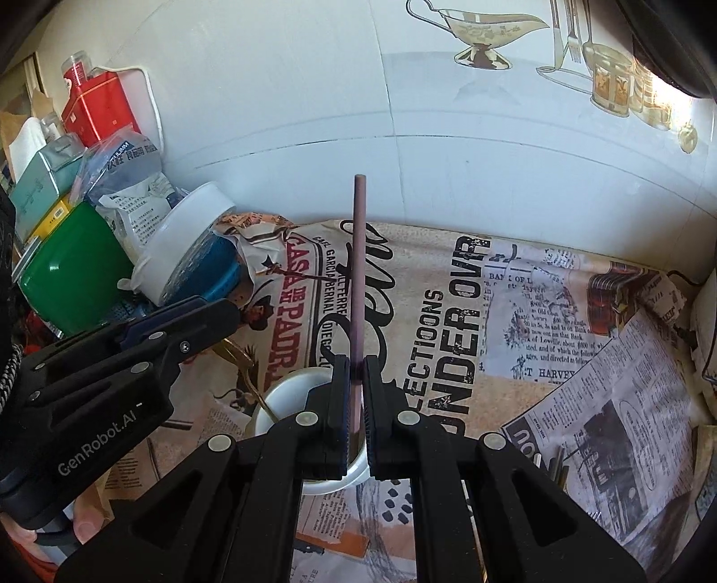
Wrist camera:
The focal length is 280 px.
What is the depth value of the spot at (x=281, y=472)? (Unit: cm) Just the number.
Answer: 5.7
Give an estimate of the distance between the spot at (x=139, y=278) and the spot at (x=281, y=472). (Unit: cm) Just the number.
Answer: 31.7
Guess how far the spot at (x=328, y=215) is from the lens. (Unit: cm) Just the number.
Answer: 37.8
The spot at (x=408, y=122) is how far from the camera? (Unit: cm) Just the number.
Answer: 24.6
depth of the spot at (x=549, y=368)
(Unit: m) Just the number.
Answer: 0.236
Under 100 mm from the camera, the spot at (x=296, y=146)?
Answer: no
